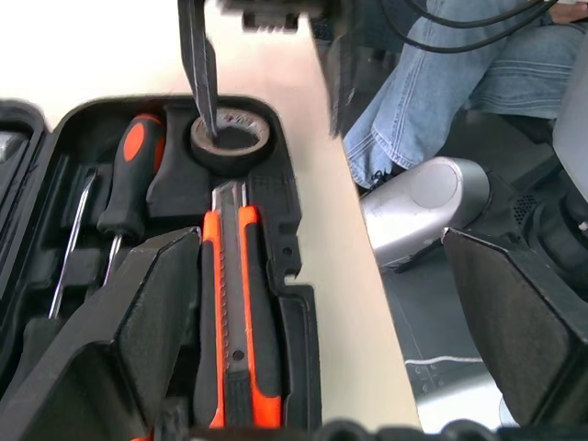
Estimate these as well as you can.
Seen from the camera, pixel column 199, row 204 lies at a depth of 21 cm.
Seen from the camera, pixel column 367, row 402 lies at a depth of 17 cm.
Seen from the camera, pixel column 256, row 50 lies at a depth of 33 cm.
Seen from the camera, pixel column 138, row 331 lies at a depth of 6 cm.
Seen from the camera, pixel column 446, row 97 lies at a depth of 73 cm.
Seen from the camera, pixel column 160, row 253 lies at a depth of 8 cm.
